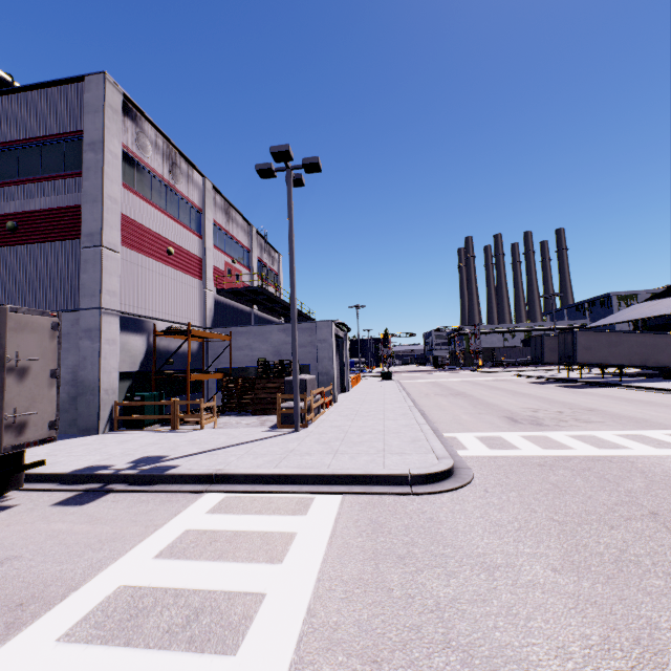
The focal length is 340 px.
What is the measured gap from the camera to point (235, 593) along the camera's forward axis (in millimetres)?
3875

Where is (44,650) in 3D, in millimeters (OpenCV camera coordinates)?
(-2766, 2995, 3189)

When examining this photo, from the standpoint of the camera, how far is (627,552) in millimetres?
4367

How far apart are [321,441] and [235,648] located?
23.1 ft

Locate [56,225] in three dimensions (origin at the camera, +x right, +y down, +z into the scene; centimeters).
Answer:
(-1174, -460, 1409)

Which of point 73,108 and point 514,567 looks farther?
point 73,108

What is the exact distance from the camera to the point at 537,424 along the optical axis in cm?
1272

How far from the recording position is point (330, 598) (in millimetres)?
3740

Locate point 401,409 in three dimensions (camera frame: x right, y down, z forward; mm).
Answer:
(3168, 3573, 16219)

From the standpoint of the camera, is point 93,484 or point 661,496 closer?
point 661,496

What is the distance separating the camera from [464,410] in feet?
55.1

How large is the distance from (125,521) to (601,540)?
7484 mm

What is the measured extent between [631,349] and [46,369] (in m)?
35.1

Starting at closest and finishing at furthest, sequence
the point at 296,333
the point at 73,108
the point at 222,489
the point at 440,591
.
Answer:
the point at 440,591 → the point at 222,489 → the point at 296,333 → the point at 73,108

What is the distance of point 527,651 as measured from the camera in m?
2.96

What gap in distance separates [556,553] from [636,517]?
2020mm

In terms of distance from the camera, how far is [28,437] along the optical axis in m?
6.79

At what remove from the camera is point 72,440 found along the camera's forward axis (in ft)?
39.0

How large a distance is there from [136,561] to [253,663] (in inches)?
103

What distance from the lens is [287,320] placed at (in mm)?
37875

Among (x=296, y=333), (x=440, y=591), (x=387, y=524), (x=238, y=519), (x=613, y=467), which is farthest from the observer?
(x=296, y=333)

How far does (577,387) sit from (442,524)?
26697 millimetres

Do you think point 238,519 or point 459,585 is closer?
point 459,585
